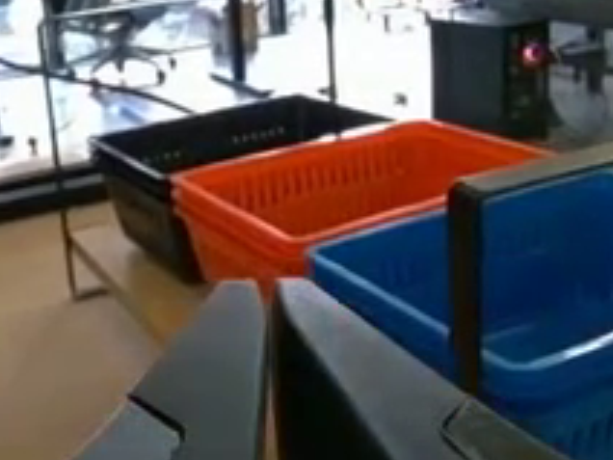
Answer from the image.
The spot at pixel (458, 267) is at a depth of 241 mm.
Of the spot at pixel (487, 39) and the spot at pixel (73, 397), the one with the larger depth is the spot at pixel (487, 39).
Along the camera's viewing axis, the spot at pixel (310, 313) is 96 mm out.
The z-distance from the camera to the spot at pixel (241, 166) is 488 mm.
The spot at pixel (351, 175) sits 527 mm from the camera.
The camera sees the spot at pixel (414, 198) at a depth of 548 mm.
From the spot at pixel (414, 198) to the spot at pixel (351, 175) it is 44 mm.
